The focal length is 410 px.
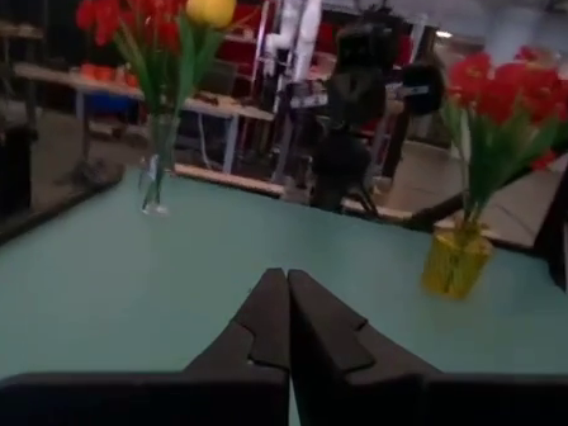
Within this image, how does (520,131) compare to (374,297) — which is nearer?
(520,131)

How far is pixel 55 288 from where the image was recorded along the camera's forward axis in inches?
15.14

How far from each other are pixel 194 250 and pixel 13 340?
9.33 inches

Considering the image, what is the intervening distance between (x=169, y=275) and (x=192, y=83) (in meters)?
0.257

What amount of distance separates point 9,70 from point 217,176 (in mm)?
3599

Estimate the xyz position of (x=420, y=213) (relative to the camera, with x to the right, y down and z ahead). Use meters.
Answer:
(0.228, 0.001, 0.708)

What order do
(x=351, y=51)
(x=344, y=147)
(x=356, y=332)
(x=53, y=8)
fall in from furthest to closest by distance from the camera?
(x=53, y=8) → (x=344, y=147) → (x=351, y=51) → (x=356, y=332)

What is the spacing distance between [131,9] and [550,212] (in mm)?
692

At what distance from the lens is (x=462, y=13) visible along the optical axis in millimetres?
4255

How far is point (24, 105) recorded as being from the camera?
3825mm

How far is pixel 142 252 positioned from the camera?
48.8 cm

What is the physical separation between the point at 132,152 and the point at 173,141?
362.7 cm

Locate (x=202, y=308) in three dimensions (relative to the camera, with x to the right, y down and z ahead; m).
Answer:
(-0.083, 0.097, 0.407)

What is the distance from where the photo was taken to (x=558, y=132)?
1.343 feet

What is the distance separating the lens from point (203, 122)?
11.171ft

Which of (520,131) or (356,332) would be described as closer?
(356,332)

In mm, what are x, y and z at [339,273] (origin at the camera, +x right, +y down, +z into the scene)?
(70, 78, 538)

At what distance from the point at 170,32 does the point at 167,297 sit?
32.6 cm

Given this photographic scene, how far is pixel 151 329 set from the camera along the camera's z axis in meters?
0.362

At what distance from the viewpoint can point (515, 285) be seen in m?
0.615

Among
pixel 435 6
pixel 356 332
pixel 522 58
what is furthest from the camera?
pixel 435 6

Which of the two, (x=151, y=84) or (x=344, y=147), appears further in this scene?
(x=344, y=147)

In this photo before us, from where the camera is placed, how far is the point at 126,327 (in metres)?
0.356
